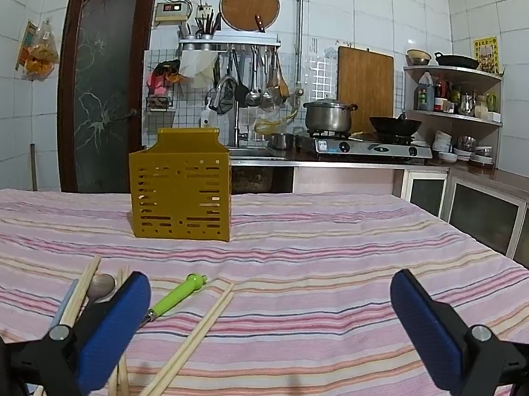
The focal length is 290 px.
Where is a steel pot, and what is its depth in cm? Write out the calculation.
Pixel: (326, 116)
Edges: (305, 116), (351, 116)
Size in pixels = 351 - 305 = 46 px
Physical size ~ 23.4 cm
Distance from the camera = focal length * physical size / size in pixels = 290 * 23.4 / 46 = 147.5 cm
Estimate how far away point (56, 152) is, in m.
1.544
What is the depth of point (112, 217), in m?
0.467
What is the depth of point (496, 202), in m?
1.075
